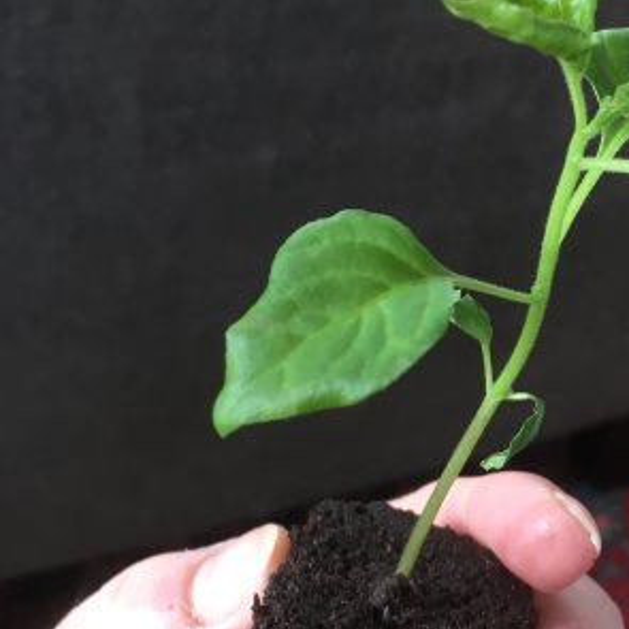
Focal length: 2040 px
Camera-to-green stem at (525, 327) range? (Unit: centimeters)

26.6 cm

Camera-to-point at (369, 587) range? (Unit: centimeters)

29.7 cm

Camera-to-point at (318, 261) range? (Unit: centimeters)

26.2 cm

Camera-to-point at (37, 52) range? (Unit: centimeters)

40.6 cm

Camera-to-point at (333, 244) range? (Unit: centimeters)

26.4 cm

Can you estimate how far the point at (333, 244) is from the green stem at (525, 327)? (Unit: centimeters)

2.7 cm

How distant is the point at (318, 261) from the point at (37, 52)? (Unit: centimeters)

16.9 cm

